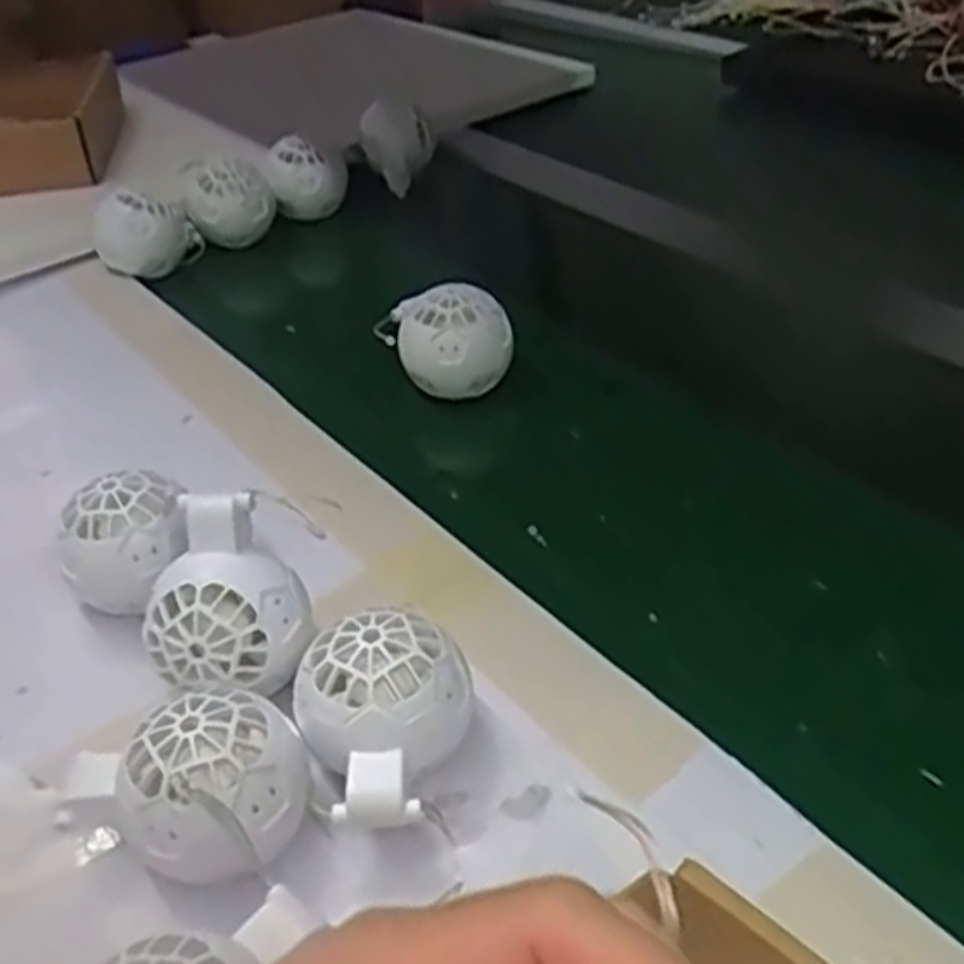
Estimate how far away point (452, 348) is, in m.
0.557
